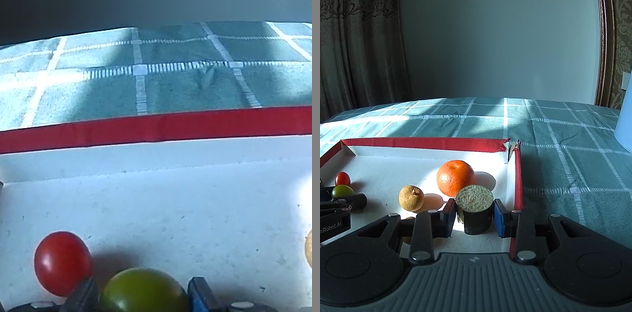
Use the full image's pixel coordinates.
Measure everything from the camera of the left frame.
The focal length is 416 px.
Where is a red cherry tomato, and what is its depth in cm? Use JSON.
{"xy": [61, 262], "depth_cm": 16.5}
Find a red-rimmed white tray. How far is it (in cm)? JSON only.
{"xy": [189, 129], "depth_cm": 24.0}
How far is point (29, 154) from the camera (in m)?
0.242
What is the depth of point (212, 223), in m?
0.211
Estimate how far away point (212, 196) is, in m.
0.228
